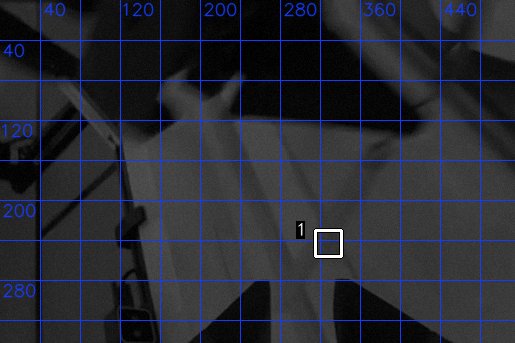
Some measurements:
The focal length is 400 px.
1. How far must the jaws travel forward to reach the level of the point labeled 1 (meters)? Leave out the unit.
0.24
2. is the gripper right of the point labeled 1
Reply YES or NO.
NO.
